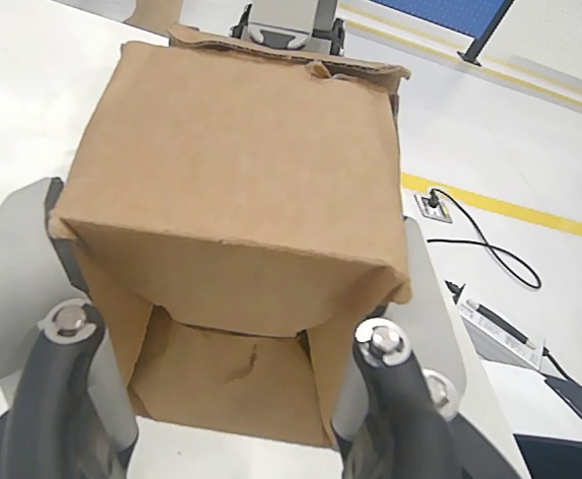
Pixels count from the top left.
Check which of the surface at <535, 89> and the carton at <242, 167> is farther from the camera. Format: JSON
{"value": "surface at <535, 89>"}

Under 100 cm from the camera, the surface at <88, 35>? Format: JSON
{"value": true}

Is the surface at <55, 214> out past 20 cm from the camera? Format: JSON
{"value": false}

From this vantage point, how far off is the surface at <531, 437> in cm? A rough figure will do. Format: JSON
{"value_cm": 68}

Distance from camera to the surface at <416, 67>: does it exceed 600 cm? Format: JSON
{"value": false}

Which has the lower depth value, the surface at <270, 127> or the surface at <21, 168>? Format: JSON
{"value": "surface at <270, 127>"}

